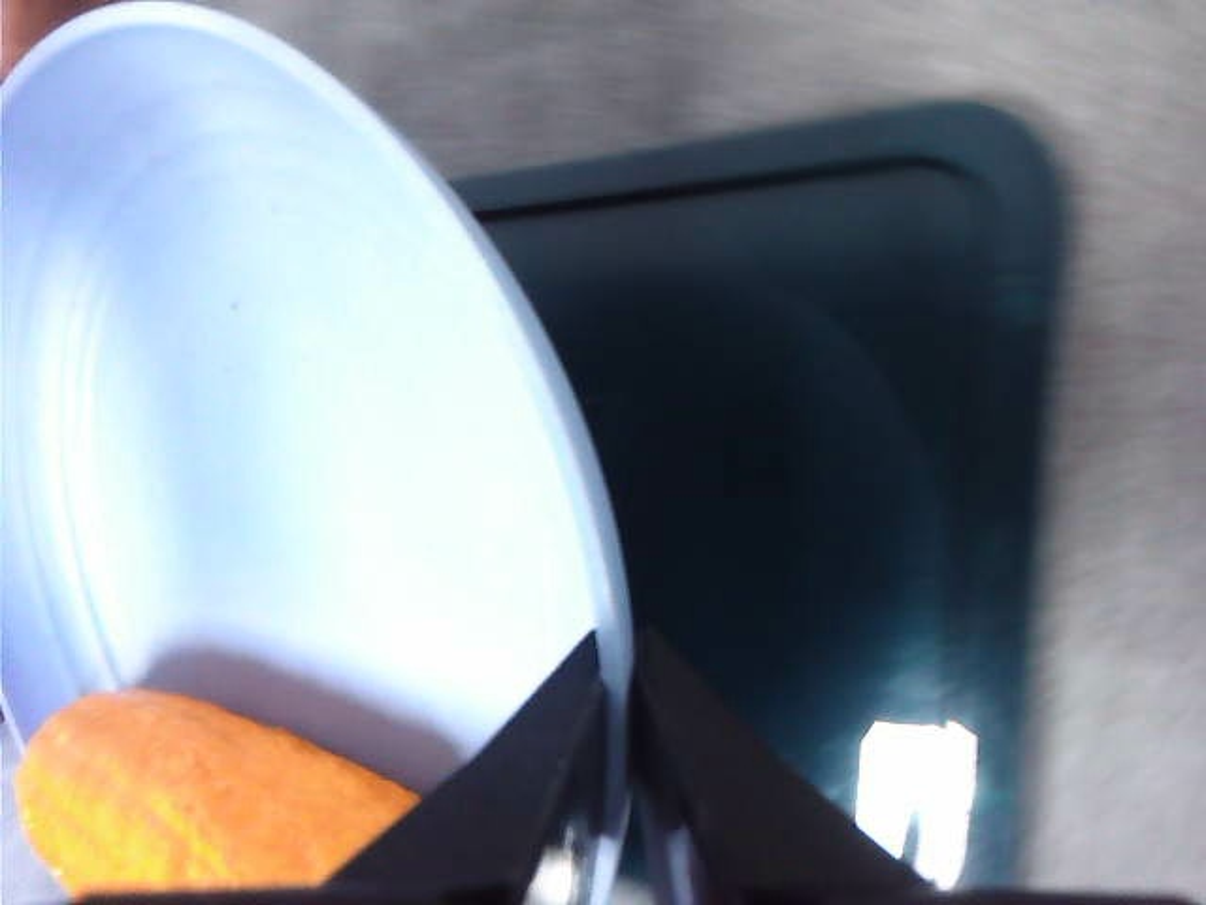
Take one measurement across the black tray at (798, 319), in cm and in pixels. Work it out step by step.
True size: about 13.8 cm
Edges: (749, 136), (853, 781)
Size in the image = sqrt((853 - 749)^2 + (781 - 136)^2) = 653 px
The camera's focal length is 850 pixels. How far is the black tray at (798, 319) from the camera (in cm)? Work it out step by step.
Depth = focal length * true size / size in the image = 850 * 13.8 / 653 = 18.0 cm
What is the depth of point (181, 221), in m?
0.172
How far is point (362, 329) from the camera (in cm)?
15.4
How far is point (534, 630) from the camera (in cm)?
13.9
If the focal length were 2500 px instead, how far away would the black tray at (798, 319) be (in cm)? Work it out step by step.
Depth = focal length * true size / size in the image = 2500 * 13.8 / 653 = 52.8 cm
